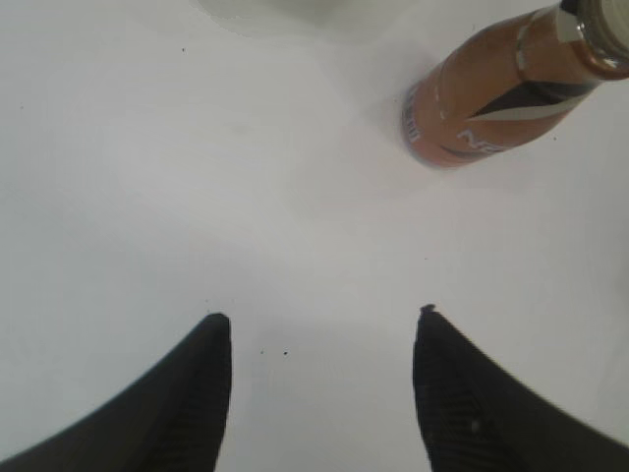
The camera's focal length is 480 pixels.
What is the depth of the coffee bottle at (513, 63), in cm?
20.2
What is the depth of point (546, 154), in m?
0.306
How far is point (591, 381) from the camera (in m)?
0.304
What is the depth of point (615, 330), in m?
0.309
